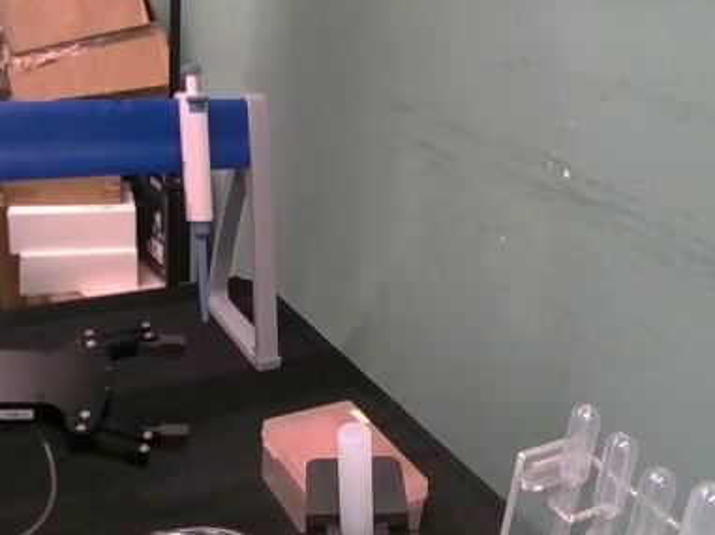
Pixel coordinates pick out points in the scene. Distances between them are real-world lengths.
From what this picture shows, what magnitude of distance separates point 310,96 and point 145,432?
1.001 metres

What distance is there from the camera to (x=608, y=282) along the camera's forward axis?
847 mm

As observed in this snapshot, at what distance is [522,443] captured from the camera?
3.326 feet

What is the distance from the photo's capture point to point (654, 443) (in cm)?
83.0

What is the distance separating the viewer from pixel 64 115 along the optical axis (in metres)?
0.637

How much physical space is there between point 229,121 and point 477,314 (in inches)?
19.23

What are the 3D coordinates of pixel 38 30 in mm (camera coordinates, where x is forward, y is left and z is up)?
(1723, 781, 579)

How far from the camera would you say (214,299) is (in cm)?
89.0

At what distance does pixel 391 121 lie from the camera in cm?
116.6

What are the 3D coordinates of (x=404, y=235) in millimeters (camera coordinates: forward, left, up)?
(1177, -73, 52)

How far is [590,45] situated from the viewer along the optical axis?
821mm

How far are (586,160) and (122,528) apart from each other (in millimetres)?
614

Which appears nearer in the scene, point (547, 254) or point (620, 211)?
point (620, 211)

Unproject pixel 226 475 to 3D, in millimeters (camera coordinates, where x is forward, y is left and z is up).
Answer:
(621, 110, -173)

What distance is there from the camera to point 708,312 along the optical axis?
74.9 centimetres

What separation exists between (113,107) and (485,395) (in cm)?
65.5

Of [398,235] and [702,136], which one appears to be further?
[398,235]

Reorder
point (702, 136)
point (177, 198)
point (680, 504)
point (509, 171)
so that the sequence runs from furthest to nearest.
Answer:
point (177, 198) > point (509, 171) > point (680, 504) > point (702, 136)

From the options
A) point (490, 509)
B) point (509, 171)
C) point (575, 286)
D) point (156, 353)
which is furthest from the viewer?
point (509, 171)

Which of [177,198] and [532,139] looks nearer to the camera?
[532,139]

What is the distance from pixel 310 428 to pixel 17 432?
0.864 ft

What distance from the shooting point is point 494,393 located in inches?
41.22

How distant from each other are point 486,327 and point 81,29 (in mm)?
1312
